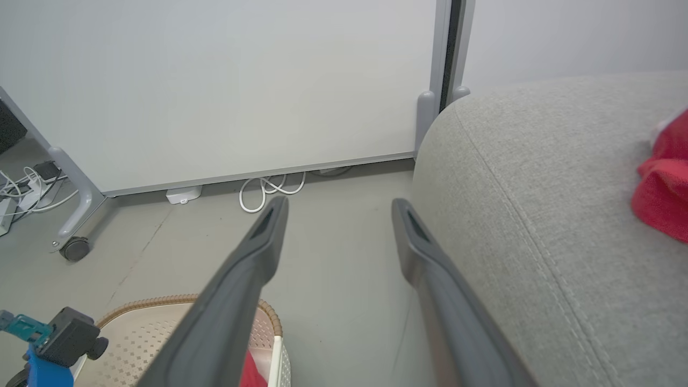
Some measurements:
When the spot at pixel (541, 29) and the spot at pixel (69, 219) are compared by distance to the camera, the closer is the spot at pixel (541, 29).
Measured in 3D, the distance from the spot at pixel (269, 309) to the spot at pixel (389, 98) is 50 centimeters.
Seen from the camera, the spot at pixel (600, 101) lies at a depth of 25 centimeters.
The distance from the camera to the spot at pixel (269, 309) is 35 centimeters.
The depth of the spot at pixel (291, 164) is 72 centimeters.
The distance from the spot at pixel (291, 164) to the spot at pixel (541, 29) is 64 centimeters.
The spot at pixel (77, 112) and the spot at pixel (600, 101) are 95 centimeters apart.
